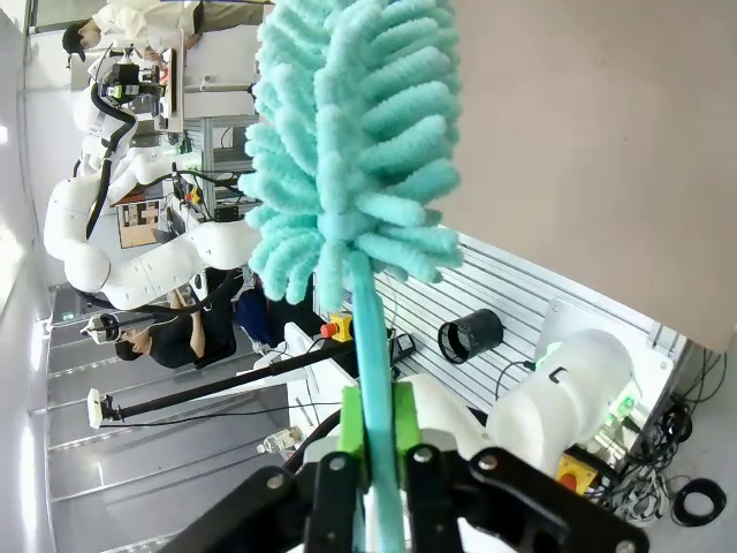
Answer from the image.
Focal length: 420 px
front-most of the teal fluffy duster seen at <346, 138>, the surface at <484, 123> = The teal fluffy duster seen at <346, 138>
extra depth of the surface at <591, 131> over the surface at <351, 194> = 27.4 cm
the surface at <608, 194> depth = 39.6 cm
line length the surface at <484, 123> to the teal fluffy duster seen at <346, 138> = 51.0 cm
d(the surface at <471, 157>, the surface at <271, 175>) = 53.4 cm
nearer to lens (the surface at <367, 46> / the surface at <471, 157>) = The surface at <367, 46>
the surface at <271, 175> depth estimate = 13.0 cm
